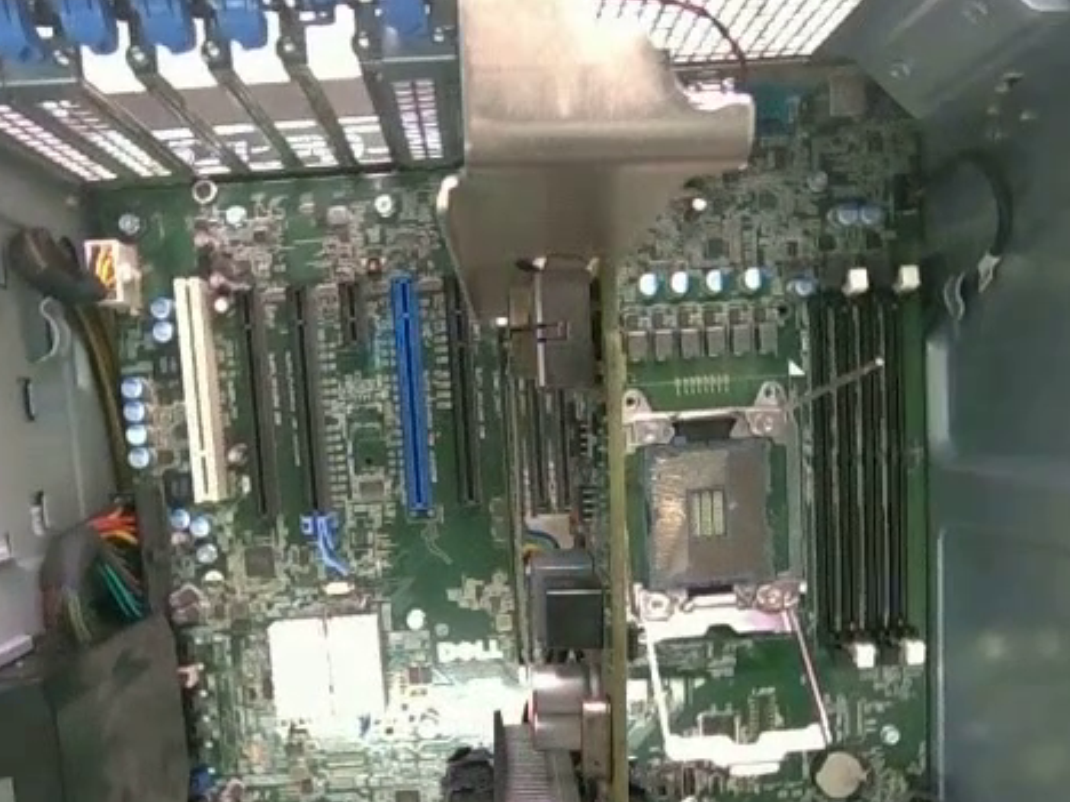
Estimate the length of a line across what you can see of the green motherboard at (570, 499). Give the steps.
Actual span ≈ 30.6 cm
Edges: (175, 557), (921, 448)
Apparent span = √((921 − 175)² + (557 − 448)²) = 754 px
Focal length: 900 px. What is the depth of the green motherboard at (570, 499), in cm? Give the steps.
Depth = focal length × actual span ÷ apparent span = 900 × 30.6 ÷ 754 = 36.5 cm
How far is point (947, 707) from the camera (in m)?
0.36
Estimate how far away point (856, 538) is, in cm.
36.6
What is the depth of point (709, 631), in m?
0.36
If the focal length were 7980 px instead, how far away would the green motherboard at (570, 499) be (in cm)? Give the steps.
Depth = focal length × actual span ÷ apparent span = 7980 × 30.6 ÷ 754 = 323.9 cm
